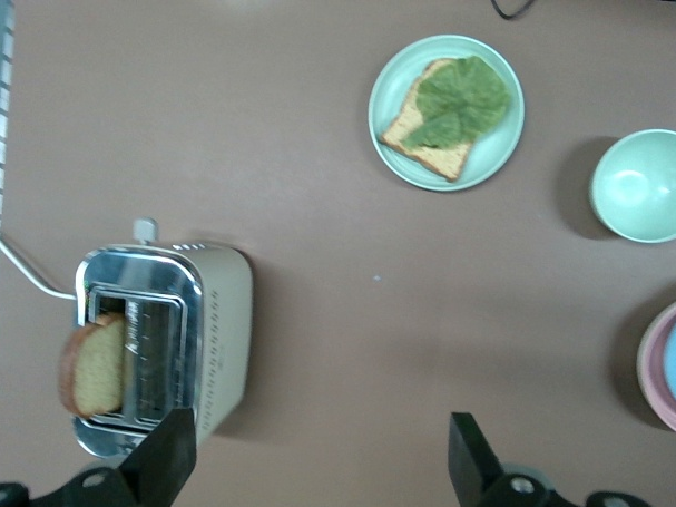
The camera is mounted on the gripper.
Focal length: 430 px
- What is the separation between the fingertips and the toaster at [182, 295]?
- That's about 34.3 cm.
